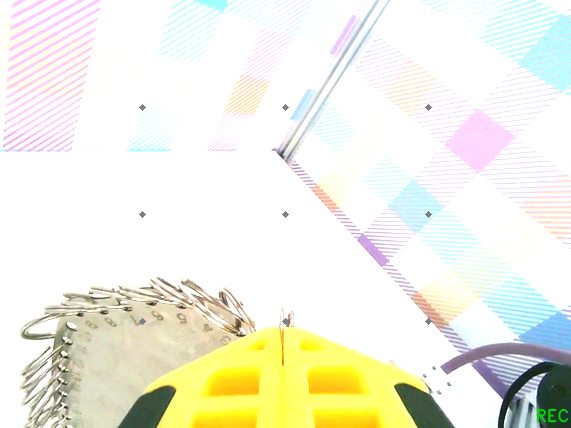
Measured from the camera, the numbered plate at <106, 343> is 14 cm away.
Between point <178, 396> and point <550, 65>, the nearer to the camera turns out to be point <178, 396>.
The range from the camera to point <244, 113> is 74 cm.
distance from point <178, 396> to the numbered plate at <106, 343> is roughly 10 cm
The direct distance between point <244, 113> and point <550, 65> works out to 55 cm.
